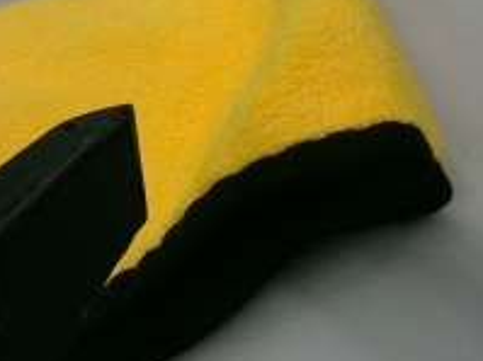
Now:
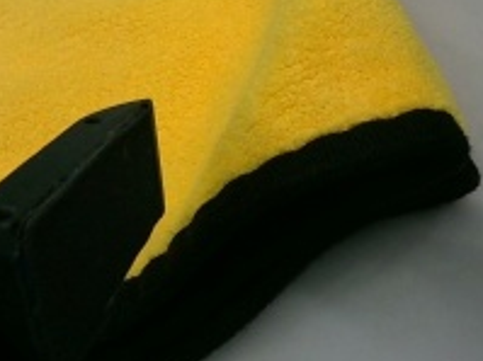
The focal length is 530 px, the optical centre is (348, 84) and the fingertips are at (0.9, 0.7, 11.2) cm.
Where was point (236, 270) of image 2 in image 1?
[223, 266]
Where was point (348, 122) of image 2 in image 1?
[323, 131]
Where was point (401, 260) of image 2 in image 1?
[379, 267]
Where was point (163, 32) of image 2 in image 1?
[175, 53]
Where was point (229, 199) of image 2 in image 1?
[215, 197]
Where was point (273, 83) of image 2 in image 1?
[260, 96]
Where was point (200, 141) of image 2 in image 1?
[200, 150]
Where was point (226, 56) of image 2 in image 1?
[230, 76]
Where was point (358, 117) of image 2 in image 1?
[333, 127]
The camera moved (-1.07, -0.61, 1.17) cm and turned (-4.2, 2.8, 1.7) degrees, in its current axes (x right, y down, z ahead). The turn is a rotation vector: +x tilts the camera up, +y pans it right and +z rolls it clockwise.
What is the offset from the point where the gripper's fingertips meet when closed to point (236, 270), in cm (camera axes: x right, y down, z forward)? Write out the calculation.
Same point in image 1: (223, 266)
Lens distortion: small
Corrected for the turn = (223, 266) rotated by (4.2, -2.8, -1.7) degrees = (203, 229)
Shift in y = 229 − 270 = -41 px
Pixels from centre = 229 − 84 = 145 px
Depth = (focal length × move down − pixels from centre × move ahead) / shift = (530 × (-0.61) − 145 × 1.17) / (-41) = (-323.3 − 169.65) / (-41) = -492.95 / (-41) = 12.0 cm
Right of the camera = (x − centre x) × depth / focal length = (236 − 348) × 12.0 / 530 = -2.5 cm
Down from the camera = (y − centre y) × depth / focal length = (270 − 84) × 12.0 / 530 = 4.2 cm
From the fingertips = (right, down, depth) − fingertips = (-2.5, 4.2, 12.0) − (0.9, 0.7, 11.2) = (-3.4, 3.5, 0.8) cm
Between the fingers? no
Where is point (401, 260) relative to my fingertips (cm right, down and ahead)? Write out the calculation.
Same point in image 1: (379, 267)
Lens distortion: small
Corrected for the turn = (379, 267) rotated by (4.2, -2.8, -1.7) degrees = (357, 224)
Shift in x = 357 − 401 = -44 px
Pixels from centre = 357 − 348 = 9 px
Depth = (focal length × move right − pixels from centre × move ahead) / shift = (530 × (-1.07) − 9 × 1.17) / (-44) = (-567.1 − 10.53) / (-44) = -577.63 / (-44) = 13.1 cm
Right of the camera = (x − centre x) × depth / focal length = (401 − 348) × 13.1 / 530 = 1.3 cm
Down from the camera = (y − centre y) × depth / focal length = (260 − 84) × 13.1 / 530 = 4.4 cm
From the fingertips = (right, down, depth) − fingertips = (1.3, 4.4, 13.1) − (0.9, 0.7, 11.2) = (0.4, 3.7, 1.9) cm
Between the fingers? no
